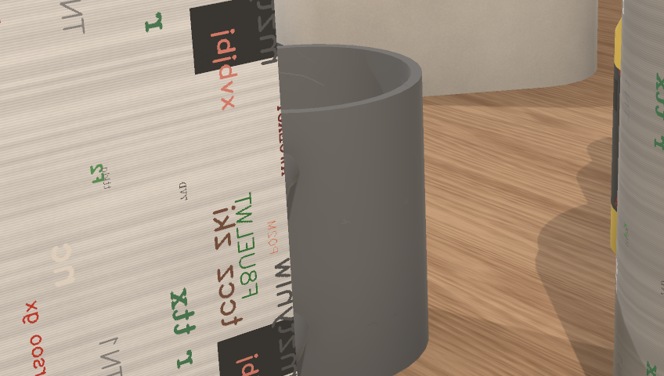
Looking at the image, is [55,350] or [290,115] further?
[290,115]

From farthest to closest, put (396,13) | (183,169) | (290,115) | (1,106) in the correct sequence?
1. (396,13)
2. (290,115)
3. (183,169)
4. (1,106)

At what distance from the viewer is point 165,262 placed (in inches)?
9.58

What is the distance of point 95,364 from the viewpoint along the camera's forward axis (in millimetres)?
241

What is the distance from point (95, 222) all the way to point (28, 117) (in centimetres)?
2.2

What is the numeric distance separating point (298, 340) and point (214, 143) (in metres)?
0.137

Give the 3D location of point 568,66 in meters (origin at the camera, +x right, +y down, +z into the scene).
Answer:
(0.108, -0.055, 0.652)

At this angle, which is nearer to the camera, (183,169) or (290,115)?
(183,169)

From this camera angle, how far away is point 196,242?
0.246 meters

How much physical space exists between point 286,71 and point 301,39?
21.5 cm

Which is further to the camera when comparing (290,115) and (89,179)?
(290,115)

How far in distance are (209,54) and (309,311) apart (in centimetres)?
15.4

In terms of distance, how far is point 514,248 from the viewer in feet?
1.565

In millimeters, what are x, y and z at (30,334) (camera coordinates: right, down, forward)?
(-49, 24, 232)

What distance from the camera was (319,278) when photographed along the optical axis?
0.377 metres

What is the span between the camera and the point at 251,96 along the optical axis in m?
0.245

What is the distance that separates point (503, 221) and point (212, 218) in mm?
267

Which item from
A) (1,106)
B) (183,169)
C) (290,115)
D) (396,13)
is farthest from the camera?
(396,13)

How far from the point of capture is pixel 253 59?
0.796 ft

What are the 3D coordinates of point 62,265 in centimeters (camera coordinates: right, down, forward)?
(-4.4, 1.3, 23.2)

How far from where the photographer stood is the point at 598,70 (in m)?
0.672

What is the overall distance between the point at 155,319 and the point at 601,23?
550 mm

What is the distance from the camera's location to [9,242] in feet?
0.739
